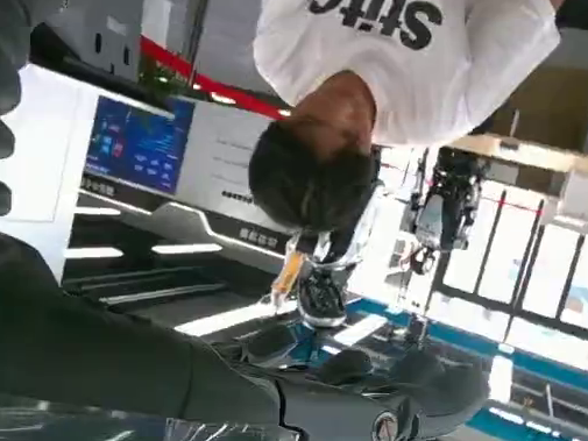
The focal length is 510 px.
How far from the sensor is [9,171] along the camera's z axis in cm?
347.4

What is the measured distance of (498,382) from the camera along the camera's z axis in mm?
4729

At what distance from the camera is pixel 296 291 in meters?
2.204

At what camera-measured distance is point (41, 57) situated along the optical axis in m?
1.261
